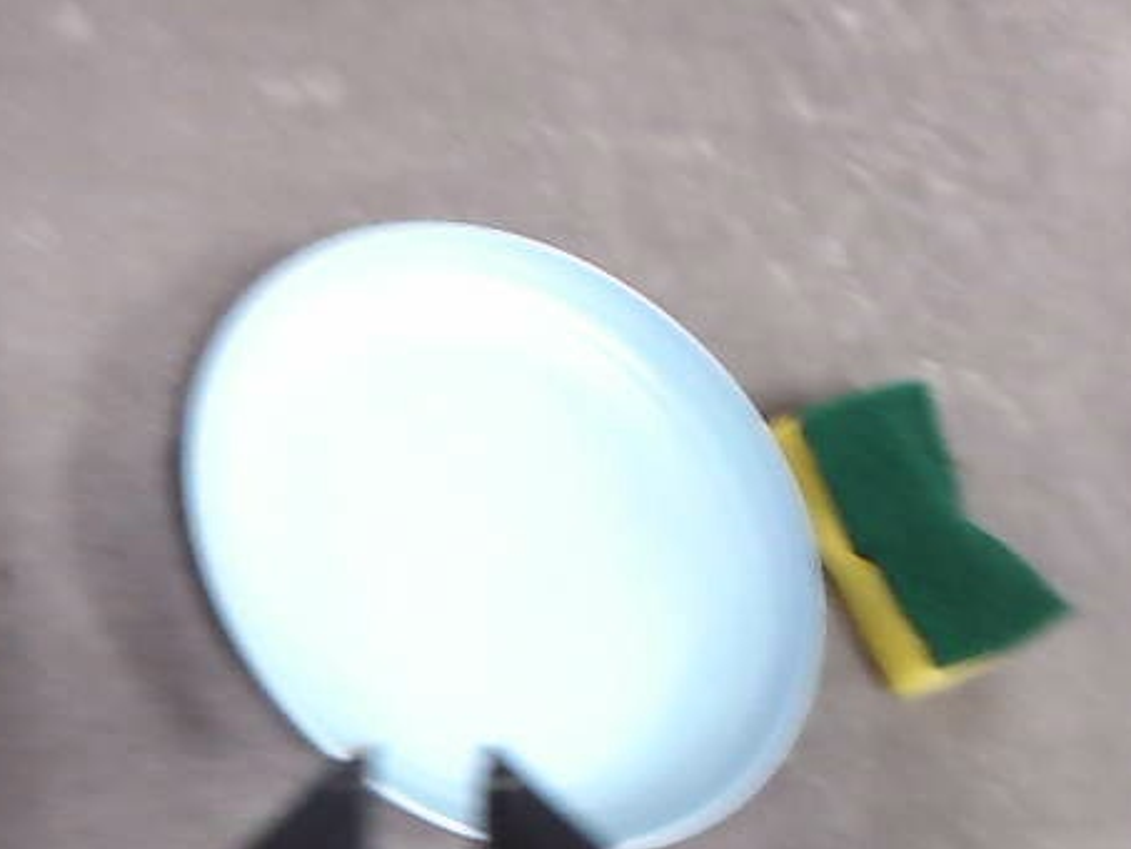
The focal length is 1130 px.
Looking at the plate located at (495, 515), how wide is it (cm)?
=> 20.3
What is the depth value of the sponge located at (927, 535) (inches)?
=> 15.0
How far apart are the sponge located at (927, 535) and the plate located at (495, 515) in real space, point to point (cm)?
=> 15.0
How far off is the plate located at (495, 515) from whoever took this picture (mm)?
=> 350
